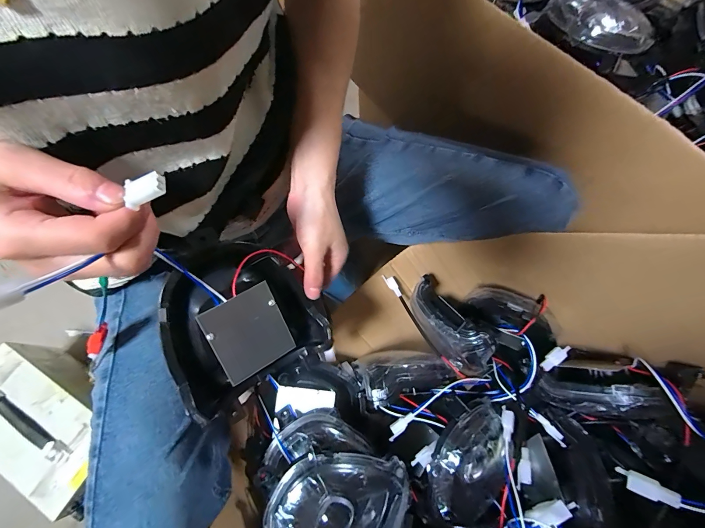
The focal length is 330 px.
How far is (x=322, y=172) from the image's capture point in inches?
11.82

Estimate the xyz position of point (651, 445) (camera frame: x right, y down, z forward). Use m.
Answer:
(0.306, 0.186, 0.340)

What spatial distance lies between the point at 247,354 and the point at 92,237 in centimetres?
16.6

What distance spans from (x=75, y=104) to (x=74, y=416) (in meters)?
0.63

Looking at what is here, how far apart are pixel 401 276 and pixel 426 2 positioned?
13.38 inches

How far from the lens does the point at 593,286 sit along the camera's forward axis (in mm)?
345

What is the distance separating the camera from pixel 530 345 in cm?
38.6

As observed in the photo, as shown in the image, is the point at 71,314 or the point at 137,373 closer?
the point at 137,373

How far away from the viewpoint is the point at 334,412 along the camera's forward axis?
398mm

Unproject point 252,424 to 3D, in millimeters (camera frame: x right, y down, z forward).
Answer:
(-131, 210, 434)

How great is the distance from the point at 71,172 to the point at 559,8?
597 mm

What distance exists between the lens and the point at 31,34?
0.467 feet

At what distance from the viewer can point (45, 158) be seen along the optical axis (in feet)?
0.52

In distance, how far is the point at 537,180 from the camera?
33.3 cm

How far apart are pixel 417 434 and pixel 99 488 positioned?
0.37 m

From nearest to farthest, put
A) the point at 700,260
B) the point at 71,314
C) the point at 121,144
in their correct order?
1. the point at 121,144
2. the point at 700,260
3. the point at 71,314

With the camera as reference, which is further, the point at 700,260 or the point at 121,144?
the point at 700,260

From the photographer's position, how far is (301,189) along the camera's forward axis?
31.0cm

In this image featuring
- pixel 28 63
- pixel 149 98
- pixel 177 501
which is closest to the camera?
pixel 28 63

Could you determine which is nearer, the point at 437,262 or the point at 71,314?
the point at 437,262

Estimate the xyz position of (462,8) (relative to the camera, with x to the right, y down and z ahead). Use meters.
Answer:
(0.120, -0.278, 0.360)

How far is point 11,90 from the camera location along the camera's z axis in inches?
5.92

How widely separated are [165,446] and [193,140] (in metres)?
0.26
